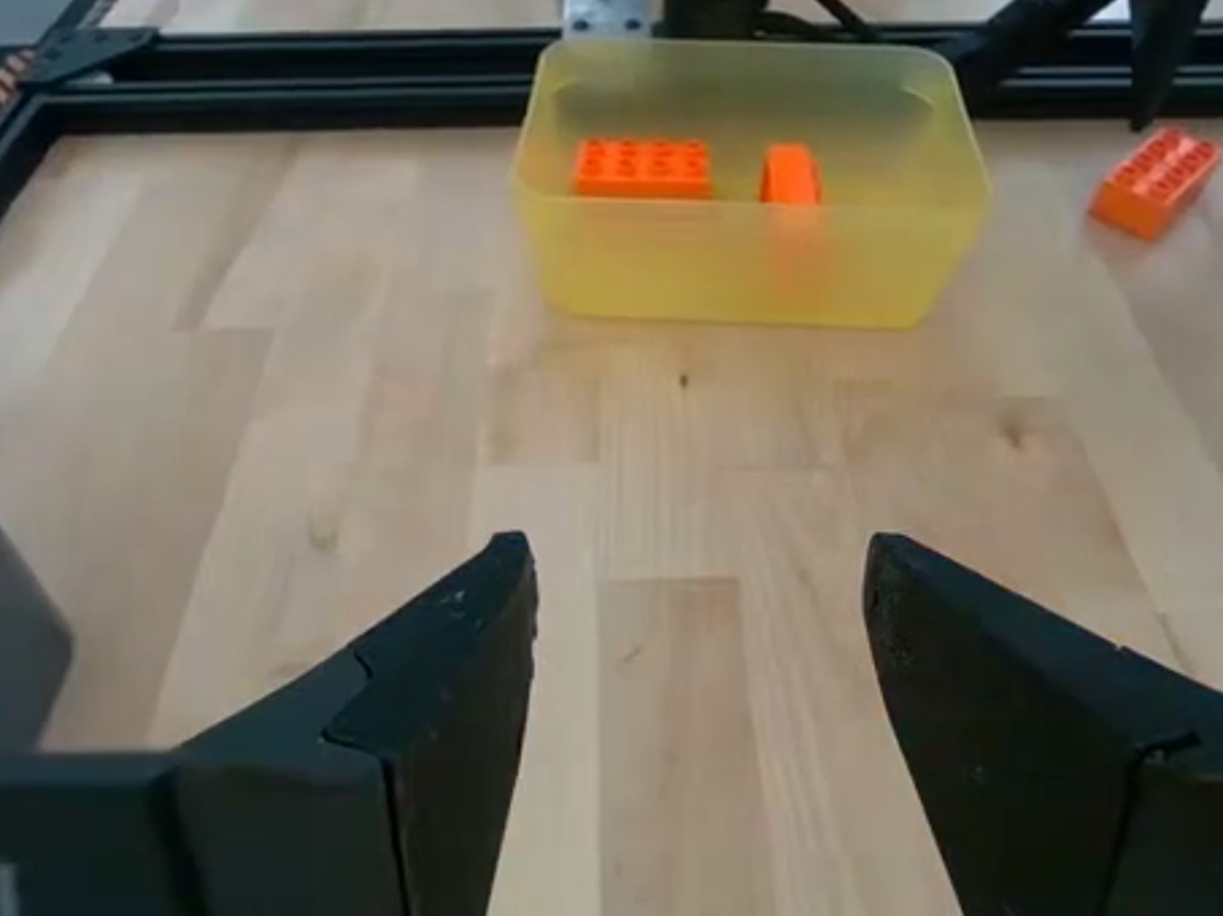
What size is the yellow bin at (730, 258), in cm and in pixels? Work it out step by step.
Physical span ≈ 18.3 cm
Edge pixels: (516, 176), (985, 189)
Span in pixels = √((985 − 516)² + (189 − 176)²) = 469 px
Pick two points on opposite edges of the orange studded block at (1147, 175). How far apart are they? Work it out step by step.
Physical span ≈ 3.4 cm
Edge pixels: (1128, 158), (1182, 207)
Span in pixels = √((1182 − 1128)² + (207 − 158)²) = 73 px
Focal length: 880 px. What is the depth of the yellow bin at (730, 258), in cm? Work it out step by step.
Depth = focal length × physical span / span in pixels = 880 × 18.3 / 469 = 34.3 cm
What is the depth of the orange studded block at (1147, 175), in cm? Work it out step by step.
Depth = focal length × physical span / span in pixels = 880 × 3.4 / 73 = 41.0 cm
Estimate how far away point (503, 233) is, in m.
0.417
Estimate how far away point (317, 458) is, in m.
0.333
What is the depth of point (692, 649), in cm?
28.2
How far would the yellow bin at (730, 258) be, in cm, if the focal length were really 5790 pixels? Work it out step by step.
Depth = focal length × physical span / span in pixels = 5790 × 18.3 / 469 = 225.9 cm
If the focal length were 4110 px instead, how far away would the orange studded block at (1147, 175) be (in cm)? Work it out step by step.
Depth = focal length × physical span / span in pixels = 4110 × 3.4 / 73 = 191.4 cm
